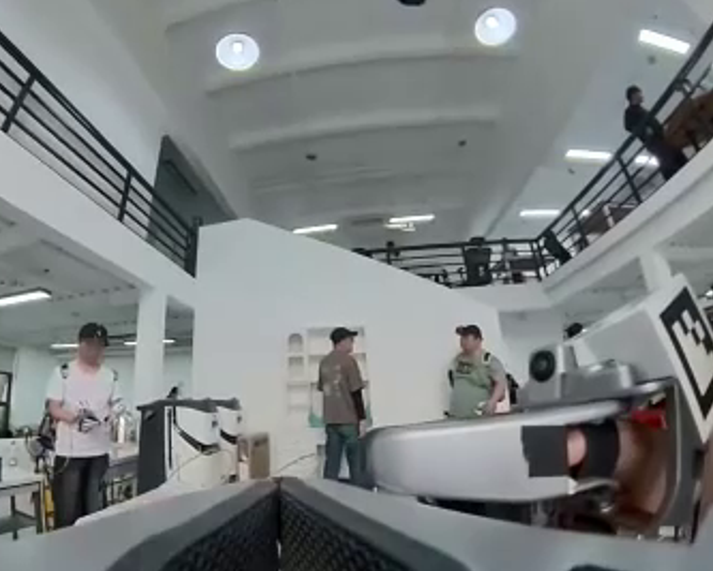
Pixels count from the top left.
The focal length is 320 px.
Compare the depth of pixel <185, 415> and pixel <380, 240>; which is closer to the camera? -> Pixel <185, 415>
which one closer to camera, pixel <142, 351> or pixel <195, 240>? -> Pixel <142, 351>
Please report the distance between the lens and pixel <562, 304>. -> 5.90 m
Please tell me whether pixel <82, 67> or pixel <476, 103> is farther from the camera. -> Pixel <476, 103>
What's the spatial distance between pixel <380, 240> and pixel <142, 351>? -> 7.48 m
